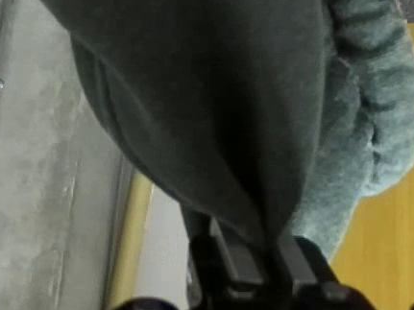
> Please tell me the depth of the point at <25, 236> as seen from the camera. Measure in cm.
173.5 cm
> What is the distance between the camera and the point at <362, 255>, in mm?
2092 mm
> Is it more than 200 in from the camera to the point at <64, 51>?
nope
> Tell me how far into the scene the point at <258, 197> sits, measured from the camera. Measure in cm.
16.6 cm
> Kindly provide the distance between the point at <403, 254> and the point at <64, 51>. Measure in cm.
119.5 cm
